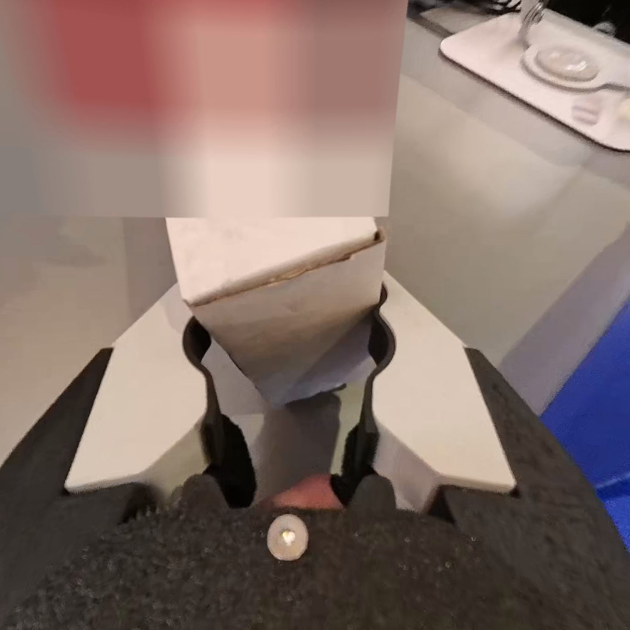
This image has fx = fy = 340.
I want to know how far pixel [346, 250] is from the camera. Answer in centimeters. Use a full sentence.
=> In camera coordinates, pixel [346, 250] has a depth of 8.3 cm.
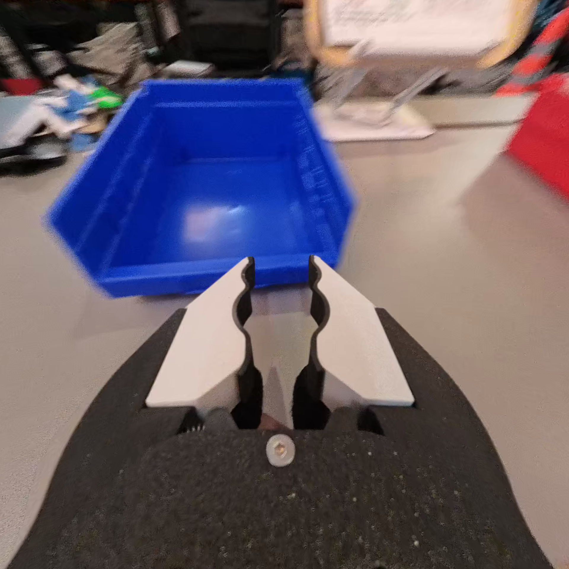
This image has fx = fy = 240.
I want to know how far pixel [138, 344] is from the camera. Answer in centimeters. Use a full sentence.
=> In camera coordinates, pixel [138, 344] has a depth of 21.4 cm.
